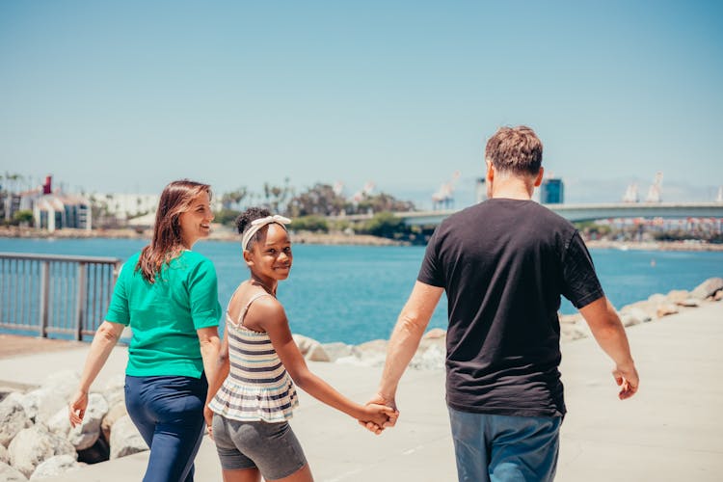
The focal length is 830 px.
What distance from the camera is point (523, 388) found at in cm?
292

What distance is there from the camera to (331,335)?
34.1 meters

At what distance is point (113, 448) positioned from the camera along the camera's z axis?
6.44 metres

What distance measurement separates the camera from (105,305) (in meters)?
11.5

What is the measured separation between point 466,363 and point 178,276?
1.26 metres

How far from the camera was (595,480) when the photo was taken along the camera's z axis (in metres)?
5.38

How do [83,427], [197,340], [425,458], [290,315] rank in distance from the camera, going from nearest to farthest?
1. [197,340]
2. [425,458]
3. [83,427]
4. [290,315]

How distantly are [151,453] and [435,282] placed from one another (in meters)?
1.37

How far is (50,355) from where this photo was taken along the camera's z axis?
33.2ft

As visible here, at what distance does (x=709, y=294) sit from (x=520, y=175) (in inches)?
909

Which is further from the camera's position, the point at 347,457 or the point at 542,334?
the point at 347,457

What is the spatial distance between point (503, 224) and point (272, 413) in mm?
1100

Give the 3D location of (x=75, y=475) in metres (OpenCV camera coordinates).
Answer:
(-1.86, 1.53, 5.41)

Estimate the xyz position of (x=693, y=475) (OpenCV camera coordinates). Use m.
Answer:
(2.19, 1.55, 5.49)

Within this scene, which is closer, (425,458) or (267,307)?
(267,307)

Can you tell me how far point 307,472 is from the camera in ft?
10.7

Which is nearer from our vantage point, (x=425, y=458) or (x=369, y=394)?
(x=425, y=458)

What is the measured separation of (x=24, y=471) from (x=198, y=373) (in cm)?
378

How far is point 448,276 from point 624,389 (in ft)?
3.24

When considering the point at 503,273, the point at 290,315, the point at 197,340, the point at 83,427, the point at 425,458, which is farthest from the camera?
the point at 290,315

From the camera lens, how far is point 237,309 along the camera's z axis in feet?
10.5

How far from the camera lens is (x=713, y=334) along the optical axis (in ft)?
43.0

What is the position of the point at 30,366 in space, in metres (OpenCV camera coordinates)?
(-3.73, 1.42, 9.36)
